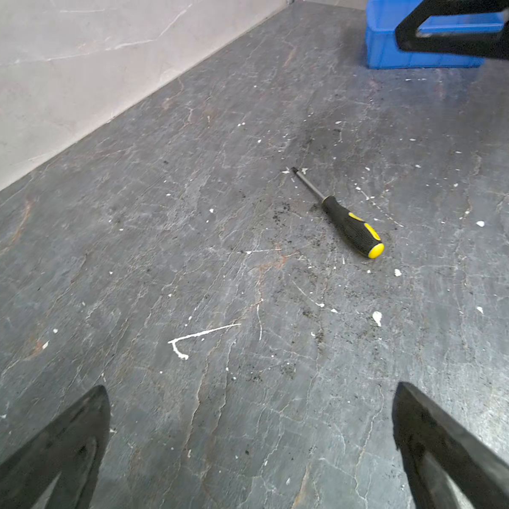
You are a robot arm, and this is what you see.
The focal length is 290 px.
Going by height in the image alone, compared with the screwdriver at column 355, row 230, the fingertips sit lower.
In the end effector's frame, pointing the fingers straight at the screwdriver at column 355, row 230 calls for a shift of 11 cm right and 3 cm down.
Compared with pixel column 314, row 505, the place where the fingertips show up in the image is higher.
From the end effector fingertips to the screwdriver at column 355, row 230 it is 24 cm.
